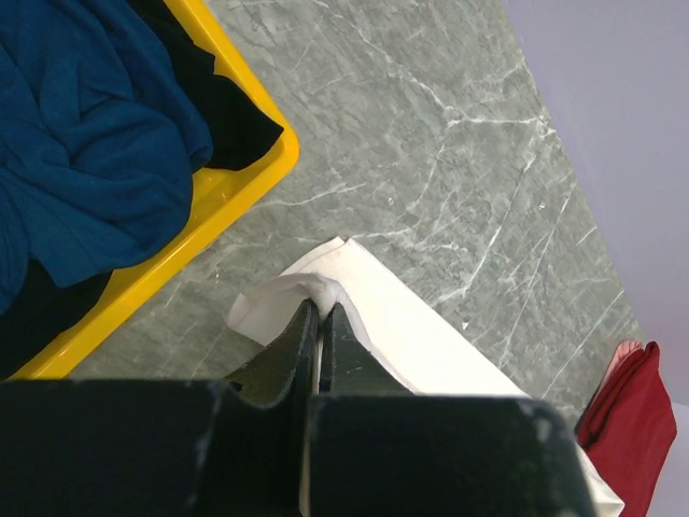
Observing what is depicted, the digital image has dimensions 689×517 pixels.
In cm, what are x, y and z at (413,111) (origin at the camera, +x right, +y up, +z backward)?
(7.0, 14.7, -41.3)

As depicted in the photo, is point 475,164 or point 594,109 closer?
point 475,164

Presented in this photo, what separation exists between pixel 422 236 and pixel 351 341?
0.34 m

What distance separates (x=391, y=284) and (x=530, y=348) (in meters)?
0.27

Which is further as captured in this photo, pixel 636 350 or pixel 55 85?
pixel 636 350

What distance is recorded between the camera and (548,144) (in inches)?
21.40

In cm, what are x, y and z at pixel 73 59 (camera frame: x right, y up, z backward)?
(-13.9, 10.4, -21.5)

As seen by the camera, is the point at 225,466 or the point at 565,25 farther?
the point at 565,25

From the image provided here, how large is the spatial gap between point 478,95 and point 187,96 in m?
0.33

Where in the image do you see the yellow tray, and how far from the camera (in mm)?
(233,190), 281 mm

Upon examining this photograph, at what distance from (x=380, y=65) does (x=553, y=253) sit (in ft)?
1.17

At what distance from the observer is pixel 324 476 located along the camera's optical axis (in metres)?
0.03

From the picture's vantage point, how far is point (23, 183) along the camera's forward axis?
205 mm

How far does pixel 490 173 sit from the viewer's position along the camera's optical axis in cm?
48.4

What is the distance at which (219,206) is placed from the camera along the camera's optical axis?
0.861 ft

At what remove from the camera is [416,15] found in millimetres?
405

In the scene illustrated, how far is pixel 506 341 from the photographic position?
528 mm

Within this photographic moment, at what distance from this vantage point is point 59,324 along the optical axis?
0.23 metres
